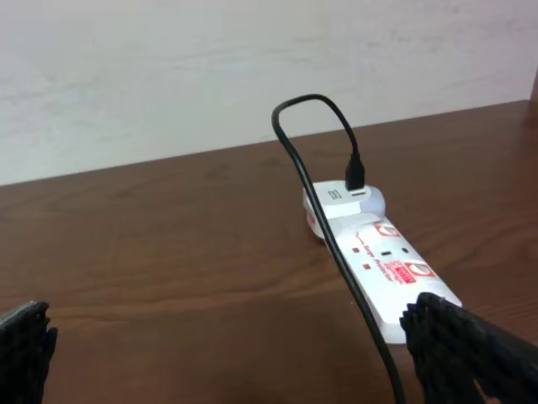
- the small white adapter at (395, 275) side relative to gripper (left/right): right
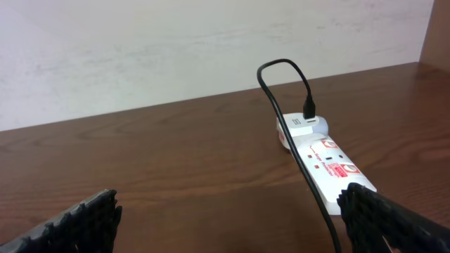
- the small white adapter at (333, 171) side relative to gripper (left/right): right
